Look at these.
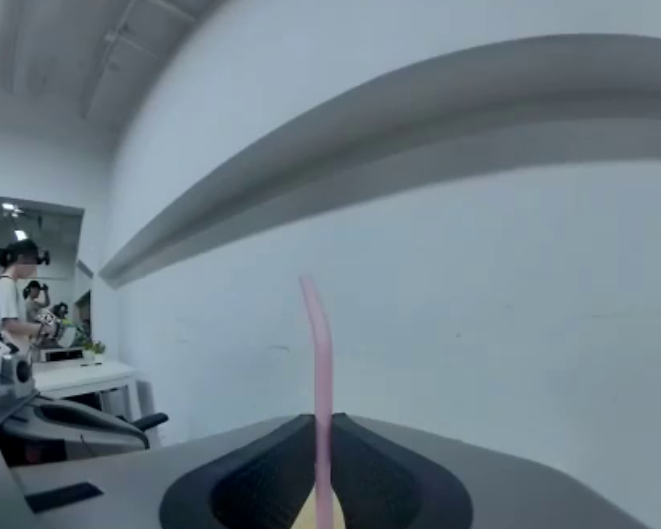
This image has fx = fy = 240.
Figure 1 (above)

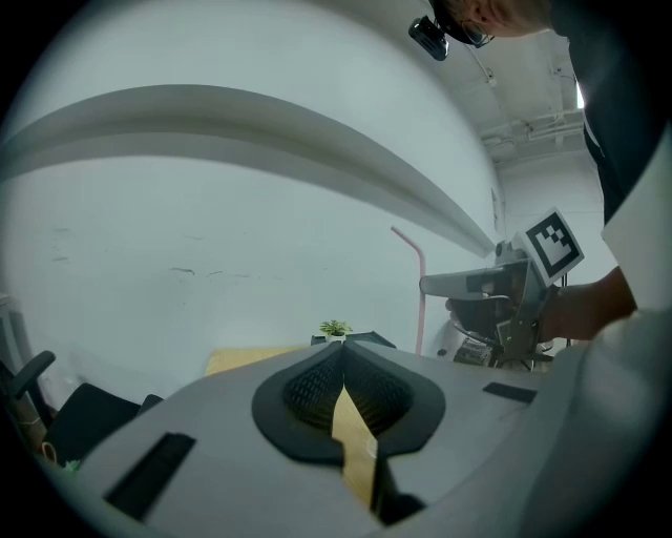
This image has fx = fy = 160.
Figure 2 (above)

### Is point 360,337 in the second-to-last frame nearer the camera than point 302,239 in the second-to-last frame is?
yes

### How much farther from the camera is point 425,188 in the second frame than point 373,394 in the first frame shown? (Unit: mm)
226 millimetres

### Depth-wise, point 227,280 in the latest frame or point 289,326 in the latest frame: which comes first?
point 227,280 in the latest frame

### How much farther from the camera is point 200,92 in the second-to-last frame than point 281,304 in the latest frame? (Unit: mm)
299 millimetres

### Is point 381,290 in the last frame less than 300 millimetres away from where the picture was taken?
no

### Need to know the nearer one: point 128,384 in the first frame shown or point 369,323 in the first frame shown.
point 369,323 in the first frame shown

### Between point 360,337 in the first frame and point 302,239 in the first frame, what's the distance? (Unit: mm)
approx. 299 millimetres

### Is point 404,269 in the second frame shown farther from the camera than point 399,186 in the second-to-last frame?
yes

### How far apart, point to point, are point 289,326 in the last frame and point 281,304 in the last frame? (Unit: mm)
approx. 86 millimetres

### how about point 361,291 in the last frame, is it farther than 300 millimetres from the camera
yes

